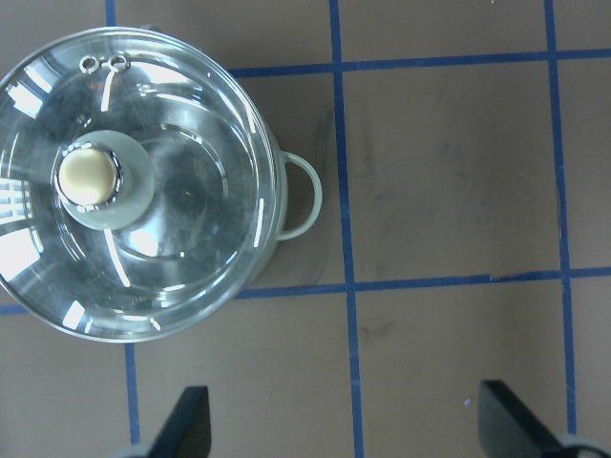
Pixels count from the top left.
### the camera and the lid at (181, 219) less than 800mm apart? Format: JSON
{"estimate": true}

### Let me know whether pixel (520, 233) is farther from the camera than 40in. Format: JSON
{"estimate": false}

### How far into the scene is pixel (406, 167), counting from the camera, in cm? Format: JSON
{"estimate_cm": 47.7}

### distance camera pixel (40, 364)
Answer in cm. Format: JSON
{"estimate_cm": 47.8}

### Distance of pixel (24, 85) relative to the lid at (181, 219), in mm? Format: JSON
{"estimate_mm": 165}

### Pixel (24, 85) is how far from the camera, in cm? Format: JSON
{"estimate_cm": 35.6}

